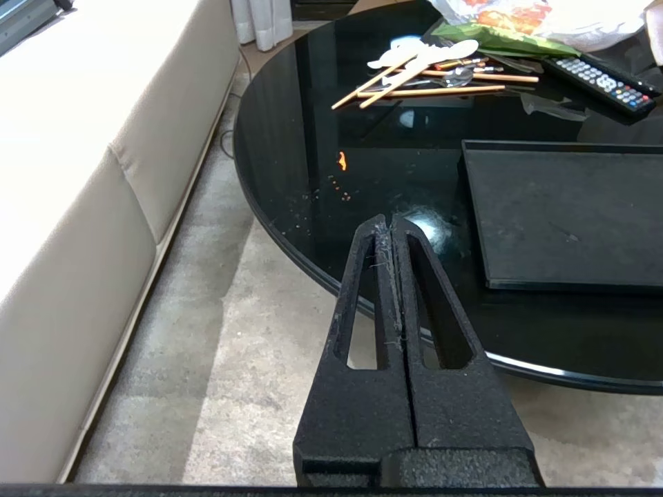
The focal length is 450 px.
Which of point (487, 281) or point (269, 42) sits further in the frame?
point (269, 42)

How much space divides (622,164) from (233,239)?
861 mm

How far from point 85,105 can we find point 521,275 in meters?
0.776

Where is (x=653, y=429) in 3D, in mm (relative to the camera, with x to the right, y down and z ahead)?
(575, 324, 773)

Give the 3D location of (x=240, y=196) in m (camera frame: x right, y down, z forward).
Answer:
(-0.253, -0.143, 1.267)

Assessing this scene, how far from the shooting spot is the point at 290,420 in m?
0.833

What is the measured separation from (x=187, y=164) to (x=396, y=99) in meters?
0.569

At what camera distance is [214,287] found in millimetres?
1060

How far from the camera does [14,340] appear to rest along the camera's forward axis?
558 mm

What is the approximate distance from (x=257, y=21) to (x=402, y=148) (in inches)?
71.20

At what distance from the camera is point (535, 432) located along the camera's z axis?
78.0 cm

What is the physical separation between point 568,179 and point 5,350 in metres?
0.724

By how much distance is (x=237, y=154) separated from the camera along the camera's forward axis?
0.655 m

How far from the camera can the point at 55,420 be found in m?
0.639

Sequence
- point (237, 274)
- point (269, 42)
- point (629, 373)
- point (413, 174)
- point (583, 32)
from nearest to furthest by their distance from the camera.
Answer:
point (629, 373)
point (413, 174)
point (583, 32)
point (237, 274)
point (269, 42)

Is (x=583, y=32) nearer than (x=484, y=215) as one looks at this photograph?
No

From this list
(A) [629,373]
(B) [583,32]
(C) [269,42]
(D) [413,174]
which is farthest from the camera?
(C) [269,42]

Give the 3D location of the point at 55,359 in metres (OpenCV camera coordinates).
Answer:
(-0.382, 0.155, 0.633)

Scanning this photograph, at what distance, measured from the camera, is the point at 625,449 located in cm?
75.4

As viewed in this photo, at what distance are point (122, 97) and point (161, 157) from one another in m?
0.140

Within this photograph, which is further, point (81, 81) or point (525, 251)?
point (81, 81)

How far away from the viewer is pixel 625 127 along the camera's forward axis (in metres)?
0.659

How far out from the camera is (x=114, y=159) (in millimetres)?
771
